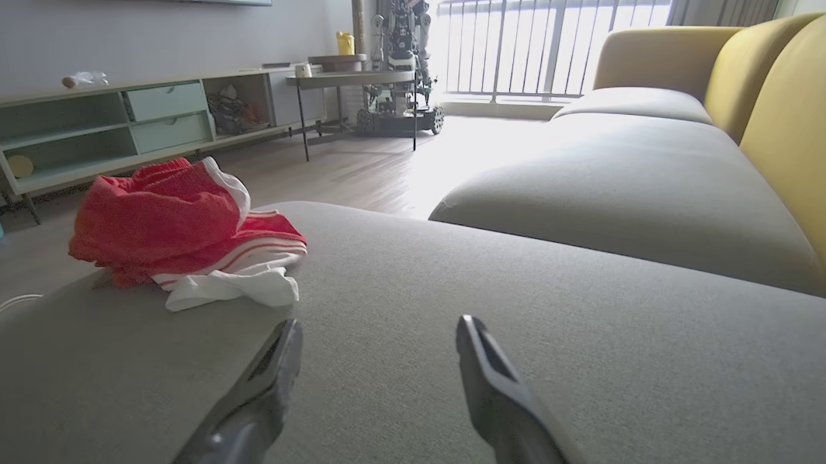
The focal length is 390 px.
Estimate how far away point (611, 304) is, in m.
0.302
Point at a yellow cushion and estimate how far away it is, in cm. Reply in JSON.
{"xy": [749, 53], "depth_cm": 116.0}
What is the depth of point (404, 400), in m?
0.232
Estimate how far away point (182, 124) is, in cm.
205.0
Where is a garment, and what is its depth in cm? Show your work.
Location: (170, 227)
Edge pixels: (83, 201), (303, 256)
Span in pixels = √((303 - 83)² + (256 - 201)²) = 227 px
Real span ≈ 20.7 cm
Distance from the camera = focal length × real span / span in pixels = 390 × 20.7 / 227 = 35.6 cm
